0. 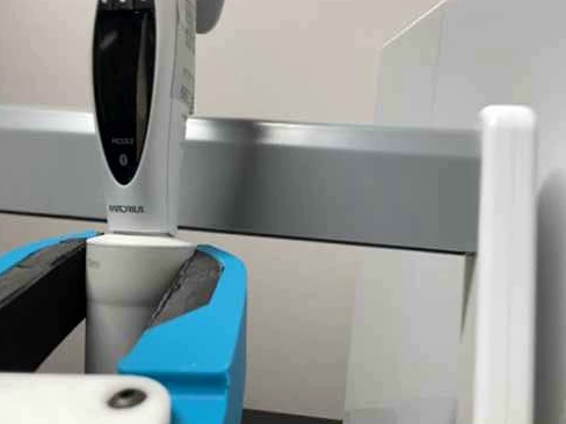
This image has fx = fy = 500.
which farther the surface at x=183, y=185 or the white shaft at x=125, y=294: the surface at x=183, y=185
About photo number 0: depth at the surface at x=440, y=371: 30 cm
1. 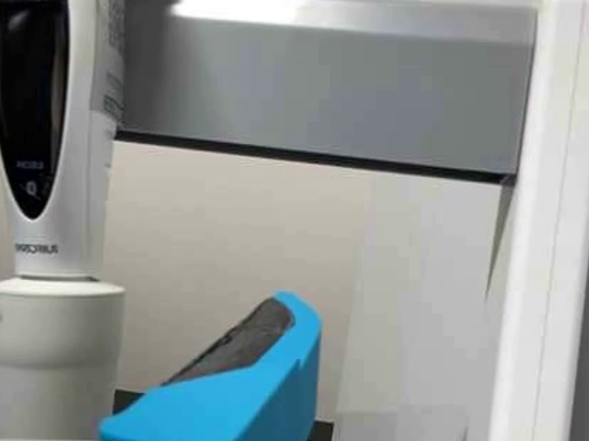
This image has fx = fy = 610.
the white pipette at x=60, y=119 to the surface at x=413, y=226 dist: 24 cm
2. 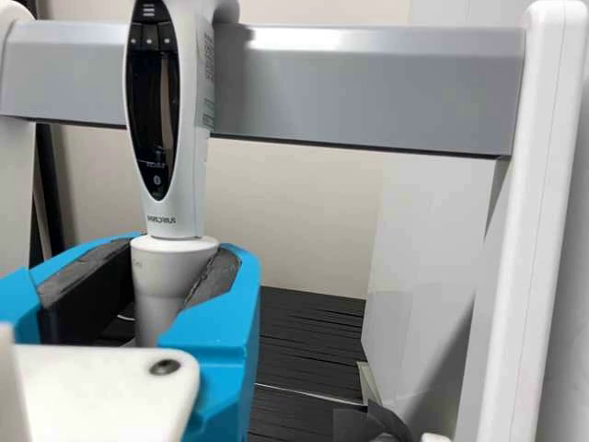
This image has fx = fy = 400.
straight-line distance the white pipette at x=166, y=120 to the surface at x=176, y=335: 7 cm
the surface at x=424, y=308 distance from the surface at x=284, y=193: 53 cm
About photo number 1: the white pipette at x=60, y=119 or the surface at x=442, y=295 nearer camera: the white pipette at x=60, y=119
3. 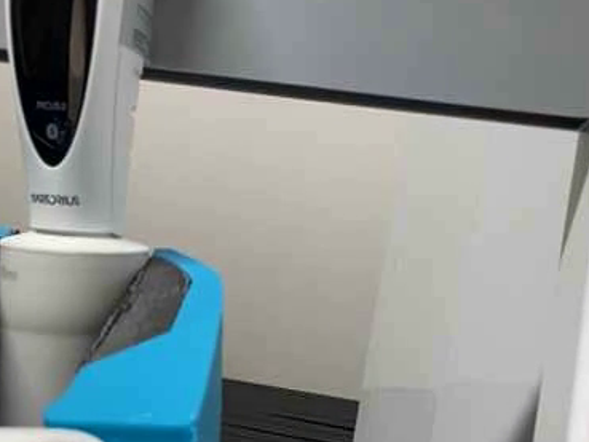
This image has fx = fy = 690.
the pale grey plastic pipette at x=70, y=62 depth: 16 cm
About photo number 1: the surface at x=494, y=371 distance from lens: 17 cm
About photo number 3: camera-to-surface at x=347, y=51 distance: 19 cm
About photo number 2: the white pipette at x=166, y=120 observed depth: 12 cm
